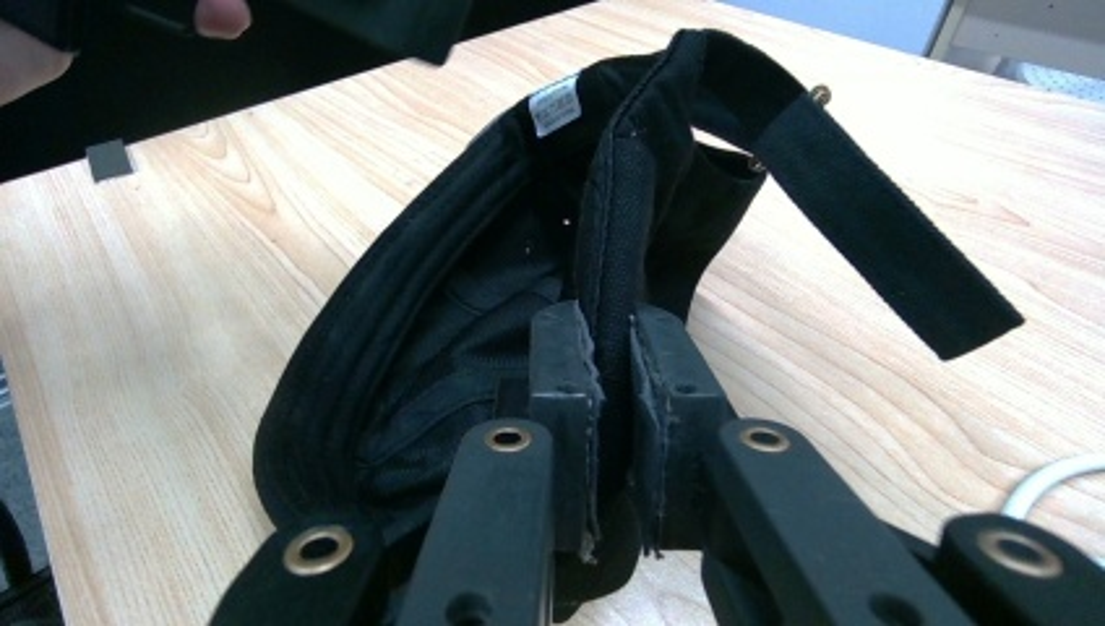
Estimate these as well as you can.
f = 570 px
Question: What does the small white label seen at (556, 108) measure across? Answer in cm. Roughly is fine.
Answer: Approximately 2 cm

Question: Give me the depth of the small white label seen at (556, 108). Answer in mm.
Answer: Approximately 223 mm

